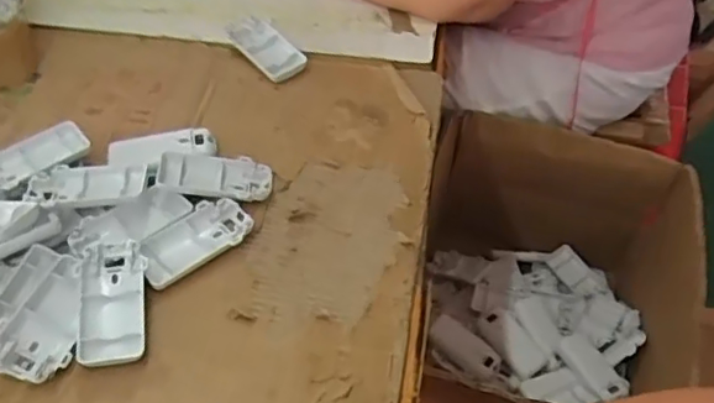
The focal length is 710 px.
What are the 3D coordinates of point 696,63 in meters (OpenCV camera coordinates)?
(0.573, -0.233, 1.197)

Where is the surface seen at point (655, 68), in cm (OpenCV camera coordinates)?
(35.5, -15.8, 84.2)

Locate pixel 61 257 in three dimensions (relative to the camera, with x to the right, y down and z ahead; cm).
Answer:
(-22.3, 4.2, 53.3)

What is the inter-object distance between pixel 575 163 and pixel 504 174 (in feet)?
0.324

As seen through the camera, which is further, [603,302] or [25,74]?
[603,302]

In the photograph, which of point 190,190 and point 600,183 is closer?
point 190,190

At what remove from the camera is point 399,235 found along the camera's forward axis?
1.899 feet

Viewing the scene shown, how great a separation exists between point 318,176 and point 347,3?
0.248 meters

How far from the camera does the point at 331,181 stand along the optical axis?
24.42 inches

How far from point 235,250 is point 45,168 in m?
0.178

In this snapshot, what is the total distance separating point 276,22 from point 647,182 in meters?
0.470

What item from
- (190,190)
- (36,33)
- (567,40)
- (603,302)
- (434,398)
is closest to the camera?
(190,190)

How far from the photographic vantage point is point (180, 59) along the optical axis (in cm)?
71.0

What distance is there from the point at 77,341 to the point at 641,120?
735 mm

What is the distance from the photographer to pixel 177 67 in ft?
2.295

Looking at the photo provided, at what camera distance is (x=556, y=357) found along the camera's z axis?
32.79 inches

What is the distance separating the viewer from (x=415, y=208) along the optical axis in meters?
0.601

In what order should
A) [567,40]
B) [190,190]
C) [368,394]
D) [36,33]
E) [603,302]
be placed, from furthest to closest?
[603,302] > [567,40] > [36,33] > [190,190] > [368,394]

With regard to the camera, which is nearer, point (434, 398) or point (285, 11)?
point (434, 398)

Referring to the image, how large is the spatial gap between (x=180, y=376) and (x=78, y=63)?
14.80 inches

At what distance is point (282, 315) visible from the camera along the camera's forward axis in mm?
527

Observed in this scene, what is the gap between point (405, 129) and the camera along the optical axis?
66.5cm

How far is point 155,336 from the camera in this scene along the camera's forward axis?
507 mm
